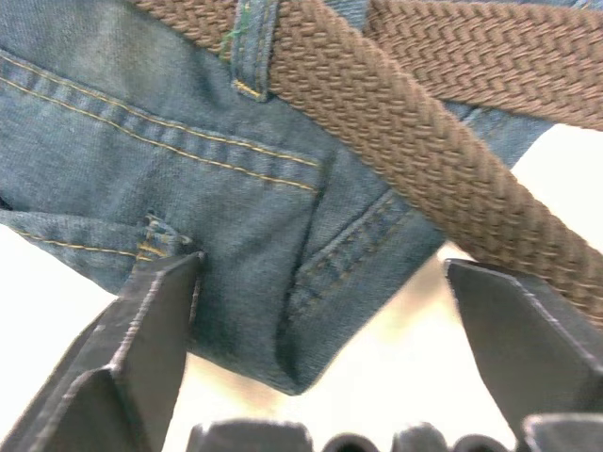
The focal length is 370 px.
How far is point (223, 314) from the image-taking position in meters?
0.102

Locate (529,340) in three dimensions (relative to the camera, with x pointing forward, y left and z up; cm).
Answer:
(7.0, -4.4, -2.2)

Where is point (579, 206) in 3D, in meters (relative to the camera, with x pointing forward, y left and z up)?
(0.105, -0.080, 0.006)

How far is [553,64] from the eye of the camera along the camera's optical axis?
0.110 meters

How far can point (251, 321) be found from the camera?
101 mm

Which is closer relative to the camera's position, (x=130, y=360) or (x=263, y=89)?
(x=130, y=360)

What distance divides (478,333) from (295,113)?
78 millimetres

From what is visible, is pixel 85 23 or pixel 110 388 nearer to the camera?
pixel 110 388

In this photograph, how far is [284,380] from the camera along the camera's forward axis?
101mm

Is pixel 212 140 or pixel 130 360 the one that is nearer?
pixel 130 360

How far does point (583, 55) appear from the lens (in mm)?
109

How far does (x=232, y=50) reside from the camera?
10.8 cm

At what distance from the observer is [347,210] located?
0.108 meters

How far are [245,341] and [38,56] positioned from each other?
10.9 centimetres

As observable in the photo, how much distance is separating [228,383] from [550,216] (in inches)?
3.61

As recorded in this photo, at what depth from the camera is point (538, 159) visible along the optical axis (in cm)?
11.0

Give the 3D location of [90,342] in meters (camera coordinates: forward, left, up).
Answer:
(0.061, 0.036, -0.020)

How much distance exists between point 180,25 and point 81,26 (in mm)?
32

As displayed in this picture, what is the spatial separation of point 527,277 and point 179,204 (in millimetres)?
90

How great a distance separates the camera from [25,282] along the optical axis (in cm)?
10.4

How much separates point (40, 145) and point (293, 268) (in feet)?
0.280
